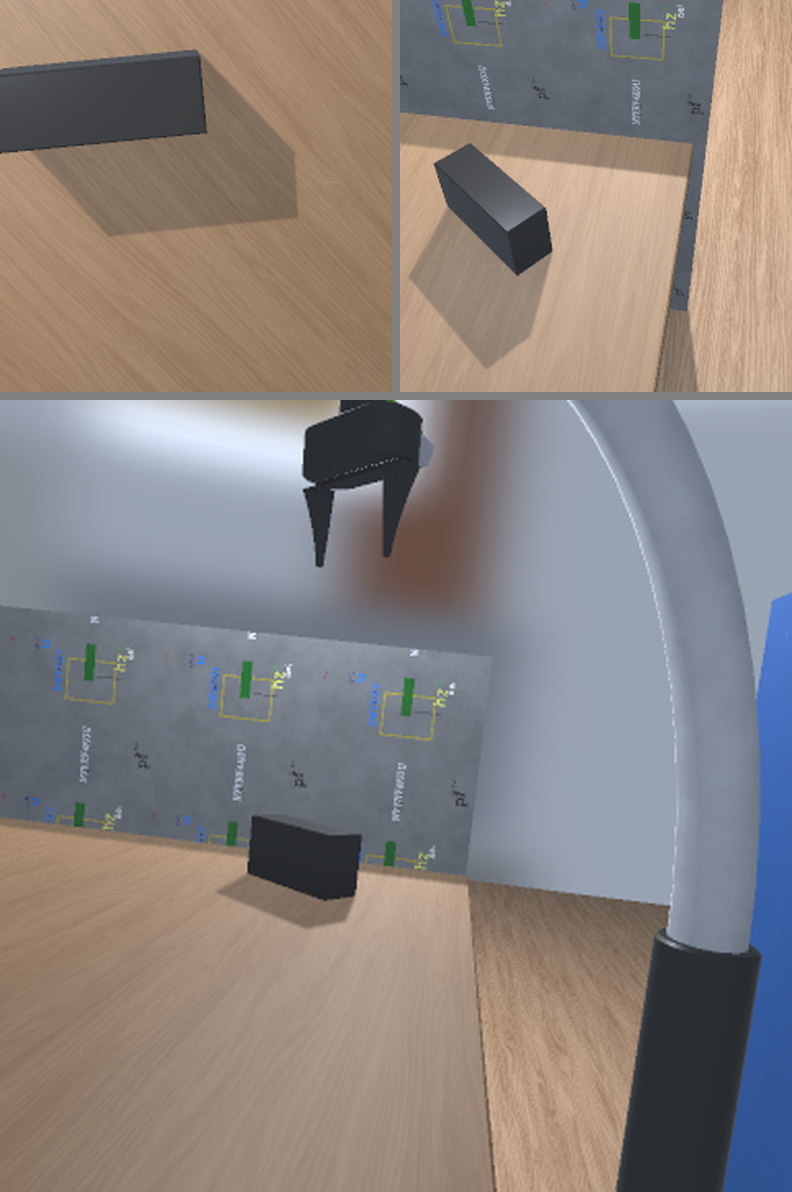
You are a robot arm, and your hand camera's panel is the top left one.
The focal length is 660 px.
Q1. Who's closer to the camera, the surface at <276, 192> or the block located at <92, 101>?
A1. The block located at <92, 101>.

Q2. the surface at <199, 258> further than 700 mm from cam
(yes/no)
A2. No.

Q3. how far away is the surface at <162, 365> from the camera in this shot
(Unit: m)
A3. About 0.495 m.

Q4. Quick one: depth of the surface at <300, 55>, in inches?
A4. About 17.2 in.

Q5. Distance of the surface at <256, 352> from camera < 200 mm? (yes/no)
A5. No.

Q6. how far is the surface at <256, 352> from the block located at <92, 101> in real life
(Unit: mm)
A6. About 232 mm.

